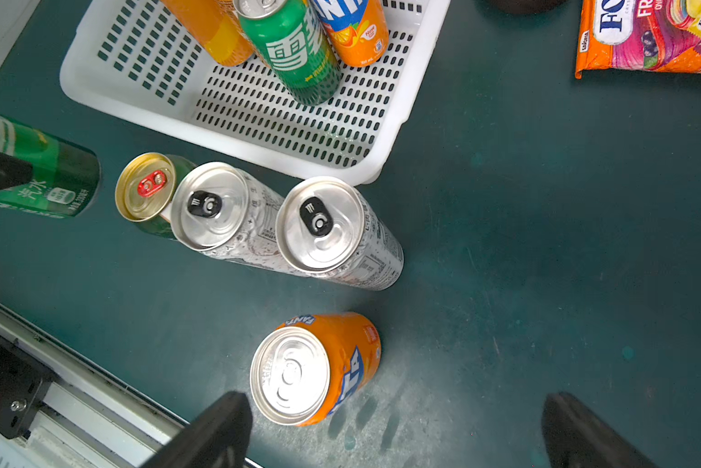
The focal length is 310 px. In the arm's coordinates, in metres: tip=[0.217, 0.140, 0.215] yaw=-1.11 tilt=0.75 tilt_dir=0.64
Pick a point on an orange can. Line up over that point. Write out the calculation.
Orange can: pixel (315, 361)
Spot straight below the gripper: (426, 357)
Error right in the picture ≈ -0.062 m
Error up in the picture ≈ 0.005 m
Picture right, in the arm's axes = (cos(yaw), sin(yaw)) = (cos(-1.11), sin(-1.11)) = (0.445, -0.896)
Picture up, in the arm's axes = (-sin(yaw), cos(yaw)) = (0.896, 0.445)
Move = error right × picture right + error up × picture up = -0.062 × (0.445, -0.896) + 0.005 × (0.896, 0.445) = (-0.023, 0.058) m
Target = tip + move = (0.217, 0.140) + (-0.023, 0.058) = (0.194, 0.198) m
Distance to move = √((-0.023)² + 0.058²) = 0.062 m
Already lined up (within 0.02 m)? 0.062 ≥ 0.02, so no
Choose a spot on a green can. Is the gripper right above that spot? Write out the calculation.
Green can: pixel (279, 21)
Spot straight below the gripper: (426, 357)
Error right in the picture ≈ -0.113 m
Error up in the picture ≈ 0.257 m
Picture right, in the arm's axes = (cos(yaw), sin(yaw)) = (cos(-1.11), sin(-1.11)) = (0.445, -0.896)
Picture up, in the arm's axes = (-sin(yaw), cos(yaw)) = (0.896, 0.445)
Move = error right × picture right + error up × picture up = -0.113 × (0.445, -0.896) + 0.257 × (0.896, 0.445) = (0.180, 0.216) m
Target = tip + move = (0.217, 0.140) + (0.180, 0.216) = (0.397, 0.356) m
Distance to move = √(0.180² + 0.216²) = 0.281 m
Lined up (within 0.02 m)? 0.281 ≥ 0.02, so no
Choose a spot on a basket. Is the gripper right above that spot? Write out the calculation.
Basket: pixel (136, 69)
Spot straight below the gripper: (426, 357)
Error right in the picture ≈ -0.311 m
Error up in the picture ≈ 0.280 m
Picture right, in the arm's axes = (cos(yaw), sin(yaw)) = (cos(-1.11), sin(-1.11)) = (0.445, -0.896)
Picture up, in the arm's axes = (-sin(yaw), cos(yaw)) = (0.896, 0.445)
Move = error right × picture right + error up × picture up = -0.311 × (0.445, -0.896) + 0.280 × (0.896, 0.445) = (0.112, 0.403) m
Target = tip + move = (0.217, 0.140) + (0.112, 0.403) = (0.329, 0.543) m
Distance to move = √(0.112² + 0.403²) = 0.418 m
Lined up (within 0.02 m)? 0.418 ≥ 0.02, so no
